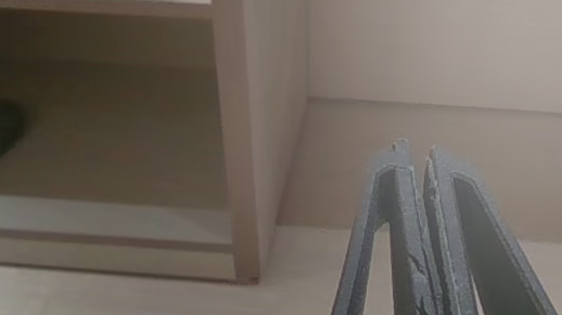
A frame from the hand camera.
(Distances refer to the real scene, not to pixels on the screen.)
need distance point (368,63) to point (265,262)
51 cm.
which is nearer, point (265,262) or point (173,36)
Point (265,262).
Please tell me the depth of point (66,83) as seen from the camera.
138 cm.
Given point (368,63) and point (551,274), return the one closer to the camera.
Point (551,274).
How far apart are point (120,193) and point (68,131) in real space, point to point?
21 cm.
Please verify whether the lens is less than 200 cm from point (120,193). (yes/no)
Yes.
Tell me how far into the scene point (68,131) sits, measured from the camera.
125 cm.
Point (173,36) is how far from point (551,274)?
82 cm.
